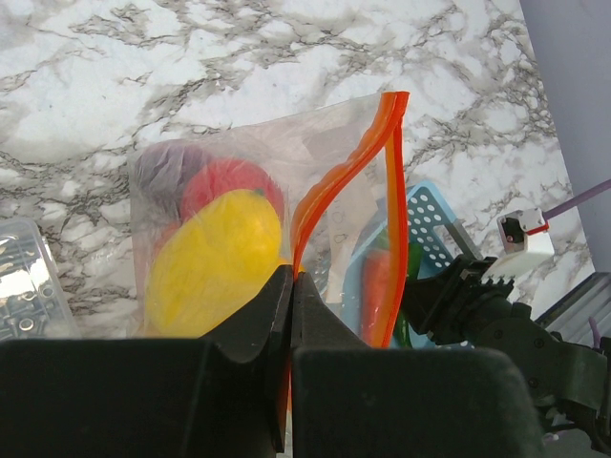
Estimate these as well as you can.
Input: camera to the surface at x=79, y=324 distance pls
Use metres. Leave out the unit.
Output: 0.325
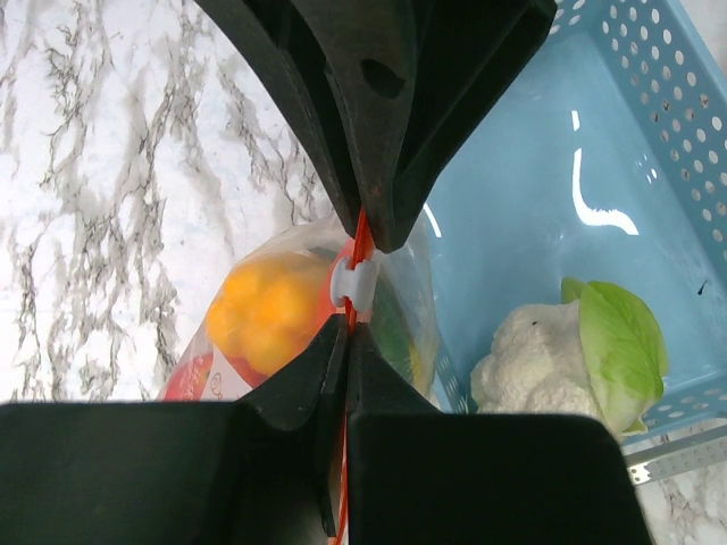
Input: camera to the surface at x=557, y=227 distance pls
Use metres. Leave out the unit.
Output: 0.325
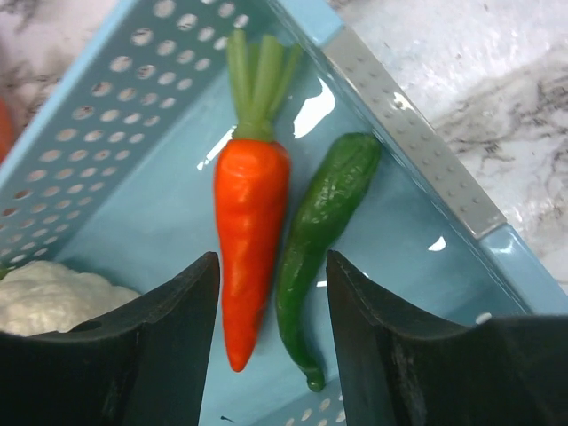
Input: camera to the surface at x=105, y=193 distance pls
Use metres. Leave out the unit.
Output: 0.233
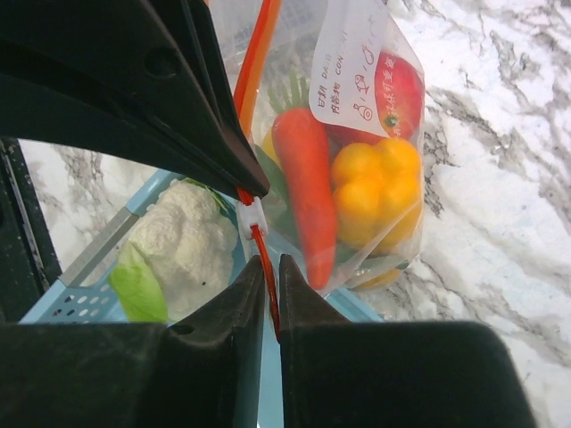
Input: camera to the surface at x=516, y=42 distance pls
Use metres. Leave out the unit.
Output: 0.375
